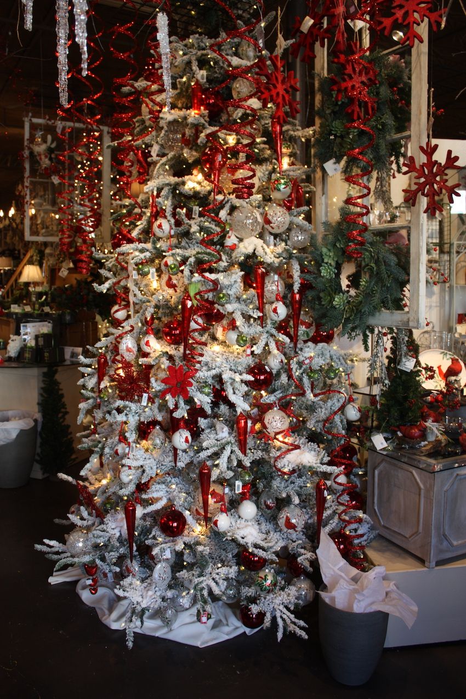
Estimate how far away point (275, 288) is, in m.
2.859
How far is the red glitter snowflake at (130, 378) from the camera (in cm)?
299.4
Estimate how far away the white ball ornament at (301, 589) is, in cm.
285.9
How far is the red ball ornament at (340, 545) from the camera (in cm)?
274.8
